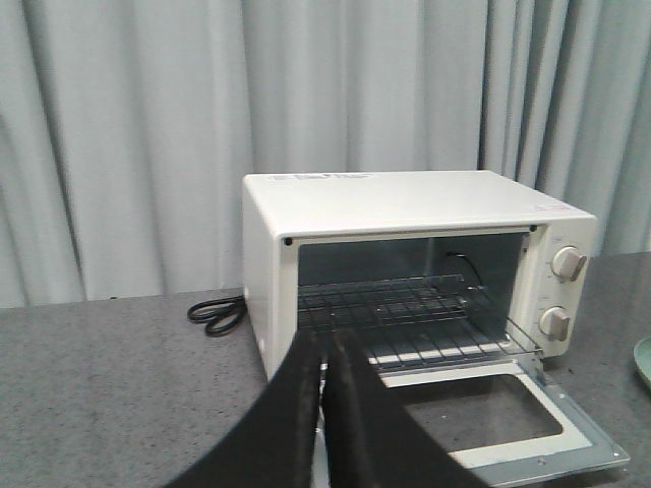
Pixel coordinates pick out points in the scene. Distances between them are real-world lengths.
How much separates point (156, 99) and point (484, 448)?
552 mm

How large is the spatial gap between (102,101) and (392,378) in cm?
48.1

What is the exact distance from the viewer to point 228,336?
65.1 centimetres

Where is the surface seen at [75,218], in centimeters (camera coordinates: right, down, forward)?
(-33.3, -0.7, 67.3)

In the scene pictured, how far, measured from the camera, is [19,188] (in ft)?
2.118

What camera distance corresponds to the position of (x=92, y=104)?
0.629 metres

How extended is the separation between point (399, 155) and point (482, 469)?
47.0cm

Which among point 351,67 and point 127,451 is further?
point 351,67

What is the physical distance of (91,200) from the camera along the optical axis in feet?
2.194

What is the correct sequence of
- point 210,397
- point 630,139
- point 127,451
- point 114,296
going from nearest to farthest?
point 127,451
point 210,397
point 114,296
point 630,139

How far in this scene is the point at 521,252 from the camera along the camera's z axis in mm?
566

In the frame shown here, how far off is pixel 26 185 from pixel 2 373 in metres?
0.229

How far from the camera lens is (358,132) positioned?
2.489 ft

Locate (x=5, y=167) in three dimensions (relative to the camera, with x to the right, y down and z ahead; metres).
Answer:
(-0.402, -0.071, 0.635)

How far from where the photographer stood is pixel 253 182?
601 mm

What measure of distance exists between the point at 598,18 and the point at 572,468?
0.700 meters

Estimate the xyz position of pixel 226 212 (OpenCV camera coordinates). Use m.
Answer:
(-0.144, -0.015, 0.721)

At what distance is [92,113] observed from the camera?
633 mm

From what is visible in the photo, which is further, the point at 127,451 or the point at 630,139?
the point at 630,139

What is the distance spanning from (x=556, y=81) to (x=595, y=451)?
625 mm

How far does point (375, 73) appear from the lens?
0.724 meters

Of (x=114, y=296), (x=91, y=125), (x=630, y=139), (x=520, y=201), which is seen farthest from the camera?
(x=630, y=139)

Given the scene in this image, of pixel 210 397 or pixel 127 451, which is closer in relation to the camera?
pixel 127 451
